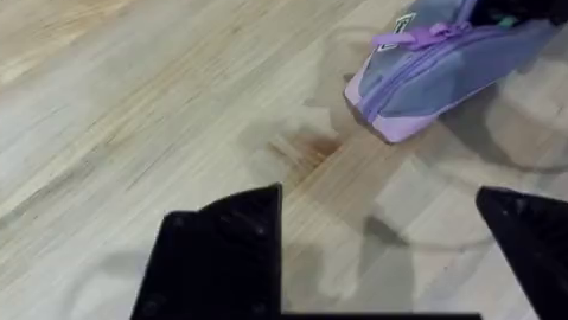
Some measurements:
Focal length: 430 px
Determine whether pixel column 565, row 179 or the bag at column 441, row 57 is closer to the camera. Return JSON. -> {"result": "bag at column 441, row 57"}
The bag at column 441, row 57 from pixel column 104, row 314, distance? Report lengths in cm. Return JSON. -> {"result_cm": 31.8}
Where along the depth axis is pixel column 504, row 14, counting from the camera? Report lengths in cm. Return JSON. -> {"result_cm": 36.4}
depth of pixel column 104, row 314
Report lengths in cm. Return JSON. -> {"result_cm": 32.8}
